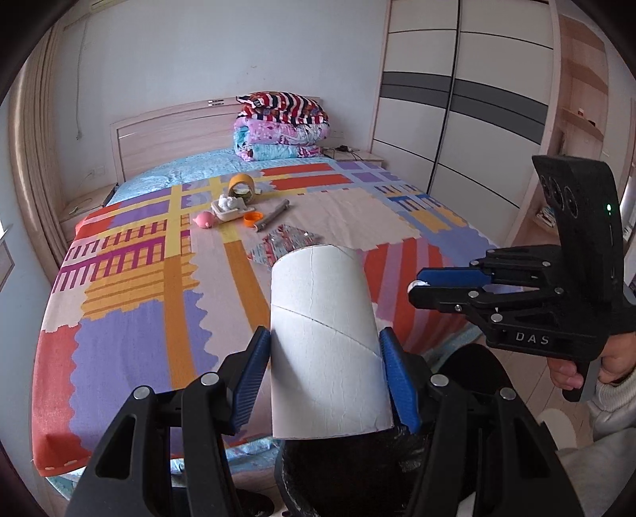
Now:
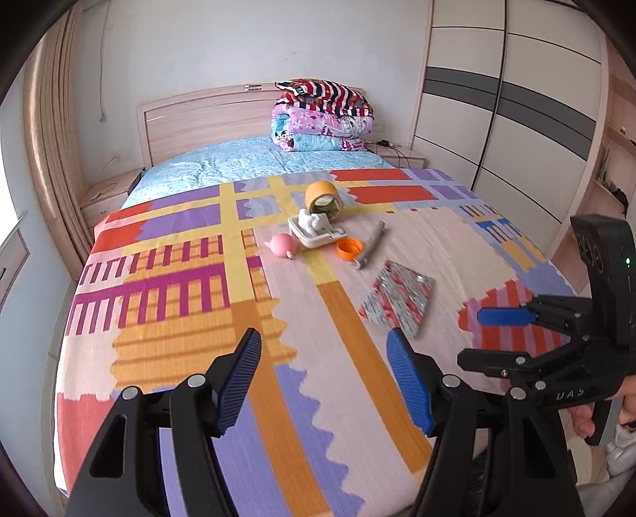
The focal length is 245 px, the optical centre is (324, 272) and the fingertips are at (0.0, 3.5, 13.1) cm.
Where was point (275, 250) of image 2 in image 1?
[199, 223]
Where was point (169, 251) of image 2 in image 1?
[129, 233]
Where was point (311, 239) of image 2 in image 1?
[224, 213]
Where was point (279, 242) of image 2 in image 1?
[201, 217]
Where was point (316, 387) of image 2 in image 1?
[207, 303]
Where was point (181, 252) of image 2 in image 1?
[137, 232]
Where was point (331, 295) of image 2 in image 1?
[232, 249]
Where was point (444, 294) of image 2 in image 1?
[328, 245]
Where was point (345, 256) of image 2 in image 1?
[248, 224]
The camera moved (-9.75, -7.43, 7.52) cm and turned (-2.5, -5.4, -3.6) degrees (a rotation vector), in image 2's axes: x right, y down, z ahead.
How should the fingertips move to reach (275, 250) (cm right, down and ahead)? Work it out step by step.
In image 1: (199, 223)
Lens distortion: too large to triangulate
Estimated depth ≈ 26.2 cm
Right of the camera = (x - centre x) × depth / focal length = (275 - 324) × 26.2 / 245 = -5.2 cm
Down from the camera = (y - centre y) × depth / focal length = (250 - 272) × 26.2 / 245 = -2.4 cm
Offset = (right, down, depth) - fingertips = (-5.2, -2.4, 26.2) - (0.0, 3.5, 13.1) = (-5.2, -5.9, 13.1) cm
Between the fingers? no
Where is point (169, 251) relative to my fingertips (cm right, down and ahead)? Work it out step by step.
In image 1: (129, 233)
Lens distortion: too large to triangulate
Estimated depth ≈ 26.3 cm
Right of the camera ≈ -19.7 cm
Down from the camera ≈ -2.6 cm
Offset = (right, down, depth) - fingertips = (-19.7, -2.6, 26.3) - (0.0, 3.5, 13.1) = (-19.7, -6.1, 13.2) cm
Between the fingers? no
